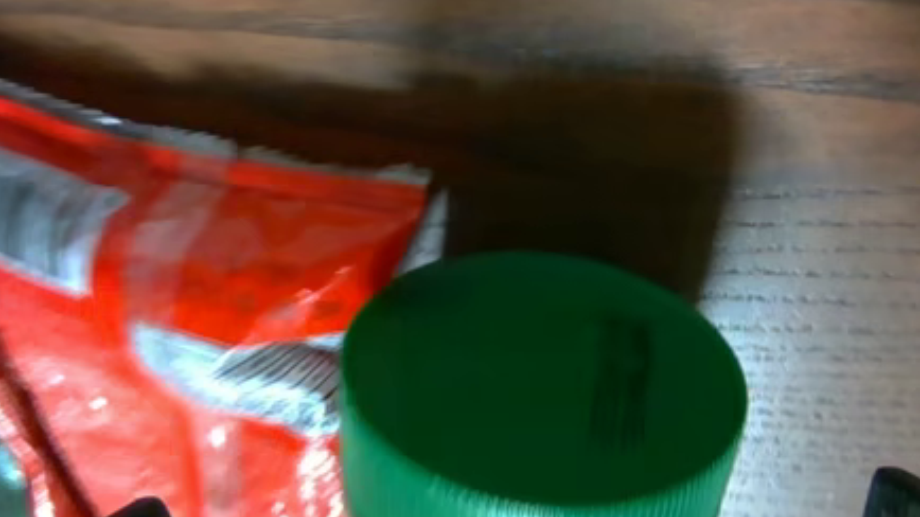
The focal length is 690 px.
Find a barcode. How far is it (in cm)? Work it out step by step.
Position in the image: (30, 212)
Edge pixels: (3, 265), (40, 163)
Size in pixels = √((40 − 3)² + (265 − 163)²) = 109 px
Real size ≈ 2.1 cm
Distance from the camera = focal length × real size / size in pixels = 690 × 2.1 / 109 = 13.3 cm
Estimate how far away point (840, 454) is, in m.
0.15
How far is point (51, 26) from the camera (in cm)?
14.1
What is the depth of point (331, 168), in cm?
12.5
